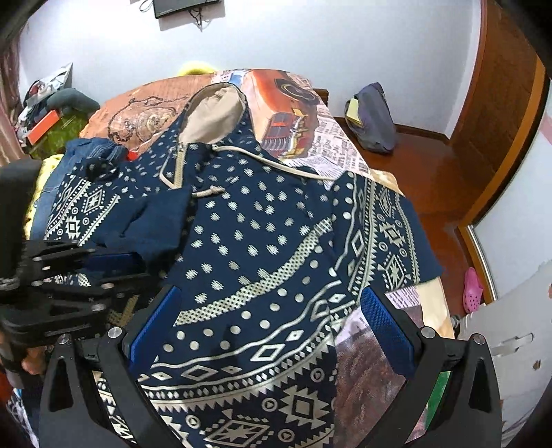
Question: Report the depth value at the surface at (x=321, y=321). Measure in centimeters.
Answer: approx. 16.0 centimetres

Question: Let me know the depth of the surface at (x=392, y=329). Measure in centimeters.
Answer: approx. 7.3 centimetres

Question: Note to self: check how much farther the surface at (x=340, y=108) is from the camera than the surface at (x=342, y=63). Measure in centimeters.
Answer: approx. 28.1 centimetres

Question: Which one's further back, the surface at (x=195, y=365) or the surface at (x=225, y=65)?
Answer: the surface at (x=225, y=65)

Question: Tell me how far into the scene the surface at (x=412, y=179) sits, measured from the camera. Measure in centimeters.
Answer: approx. 104.8 centimetres

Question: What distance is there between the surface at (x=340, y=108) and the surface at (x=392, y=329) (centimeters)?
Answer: approx. 156.4 centimetres

